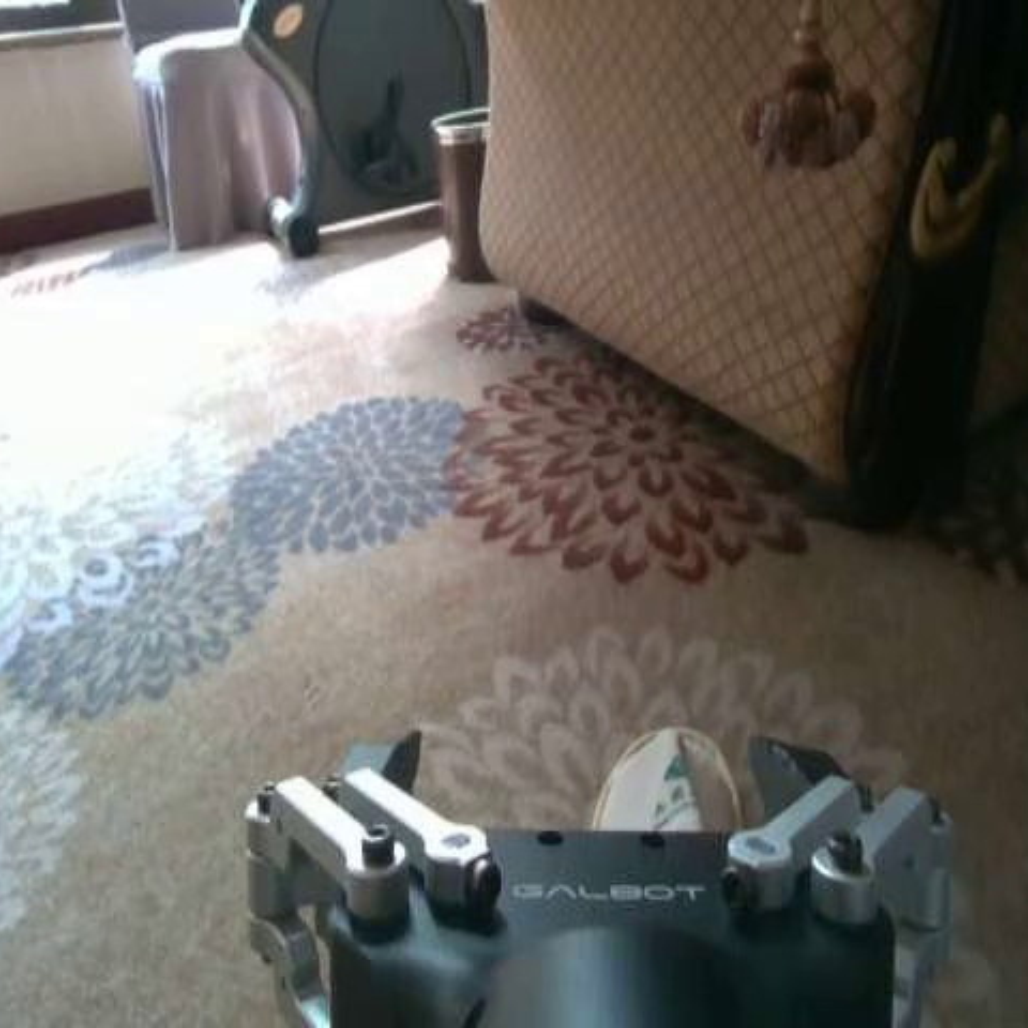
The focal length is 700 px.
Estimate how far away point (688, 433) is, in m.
0.962
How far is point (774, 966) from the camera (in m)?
0.108
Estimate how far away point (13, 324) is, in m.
1.666
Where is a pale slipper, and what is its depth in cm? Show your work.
Position in the image: (673, 784)
Edge pixels: (607, 779), (733, 779)
Size in the image = 733 − 607 = 126 px
Real size ≈ 9.3 cm
Distance from the camera = focal length × real size ÷ size in the image = 700 × 9.3 ÷ 126 = 51.7 cm
